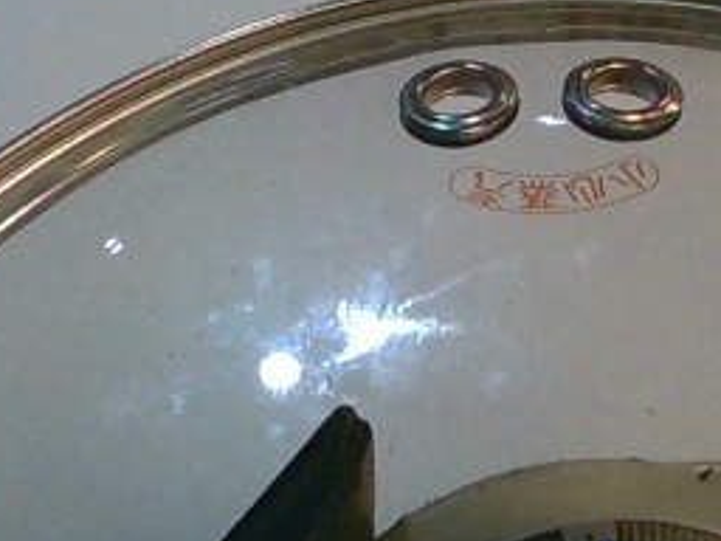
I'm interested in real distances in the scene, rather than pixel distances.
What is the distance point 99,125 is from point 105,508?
52 millimetres

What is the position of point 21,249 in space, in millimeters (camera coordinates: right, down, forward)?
(-46, -3, 161)

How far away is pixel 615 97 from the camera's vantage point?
0.519ft

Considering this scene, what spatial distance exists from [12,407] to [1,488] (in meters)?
0.01

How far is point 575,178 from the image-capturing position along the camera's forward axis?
0.519ft

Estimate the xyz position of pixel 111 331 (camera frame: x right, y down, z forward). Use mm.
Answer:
(-33, 8, 159)

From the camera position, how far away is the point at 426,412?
0.15 metres

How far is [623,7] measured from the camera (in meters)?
0.16

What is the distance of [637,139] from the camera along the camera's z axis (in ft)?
0.52

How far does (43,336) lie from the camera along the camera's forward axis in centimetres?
15.8

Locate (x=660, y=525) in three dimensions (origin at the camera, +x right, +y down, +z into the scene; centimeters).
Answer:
(2.2, 1.9, 8.3)

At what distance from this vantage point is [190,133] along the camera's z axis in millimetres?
164

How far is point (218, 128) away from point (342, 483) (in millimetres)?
88

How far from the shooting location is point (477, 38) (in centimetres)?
16.3

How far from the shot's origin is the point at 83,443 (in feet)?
0.50
